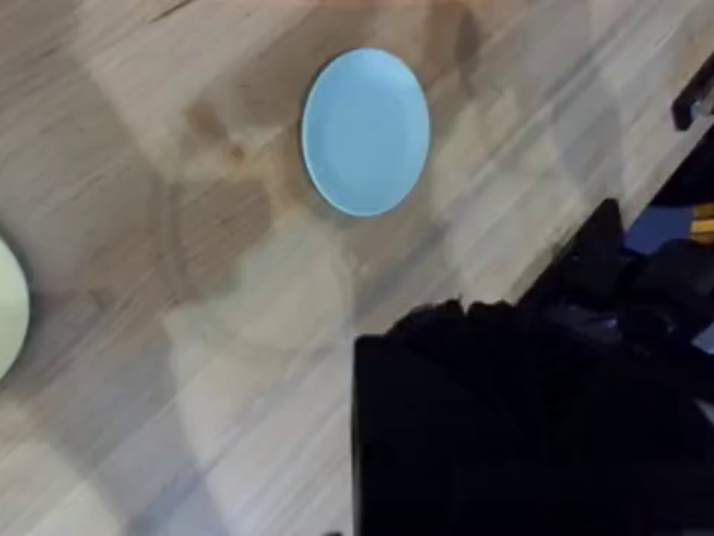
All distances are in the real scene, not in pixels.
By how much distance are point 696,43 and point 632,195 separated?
20.8 centimetres

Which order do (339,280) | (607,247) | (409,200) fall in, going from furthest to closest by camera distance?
(607,247), (409,200), (339,280)

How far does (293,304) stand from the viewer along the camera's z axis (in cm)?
38.4

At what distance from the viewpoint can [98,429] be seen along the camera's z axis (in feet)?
1.03

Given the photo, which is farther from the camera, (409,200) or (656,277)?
(656,277)

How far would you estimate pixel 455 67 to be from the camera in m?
0.44

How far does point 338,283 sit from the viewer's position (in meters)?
0.41

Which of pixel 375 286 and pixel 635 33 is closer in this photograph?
pixel 375 286

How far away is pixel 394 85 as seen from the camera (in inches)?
15.46

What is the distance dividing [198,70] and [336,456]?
0.31 meters

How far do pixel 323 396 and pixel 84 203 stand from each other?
0.22m

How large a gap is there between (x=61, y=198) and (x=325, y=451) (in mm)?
271

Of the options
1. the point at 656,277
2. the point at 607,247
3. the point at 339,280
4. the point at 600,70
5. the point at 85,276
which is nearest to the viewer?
the point at 85,276

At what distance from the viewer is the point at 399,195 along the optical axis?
418 mm

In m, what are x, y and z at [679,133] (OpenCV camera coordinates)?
(0.408, -0.170, 0.701)

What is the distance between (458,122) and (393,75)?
0.280 ft

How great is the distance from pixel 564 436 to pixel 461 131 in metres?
0.36

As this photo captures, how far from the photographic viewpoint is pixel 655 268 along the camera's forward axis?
51.0 centimetres

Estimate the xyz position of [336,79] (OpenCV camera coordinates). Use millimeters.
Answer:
(-14, -125, 362)

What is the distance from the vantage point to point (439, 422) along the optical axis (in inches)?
5.29

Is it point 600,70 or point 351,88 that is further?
point 600,70

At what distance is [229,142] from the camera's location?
0.33 meters

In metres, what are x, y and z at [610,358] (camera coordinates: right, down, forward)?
(0.074, 0.026, 0.160)
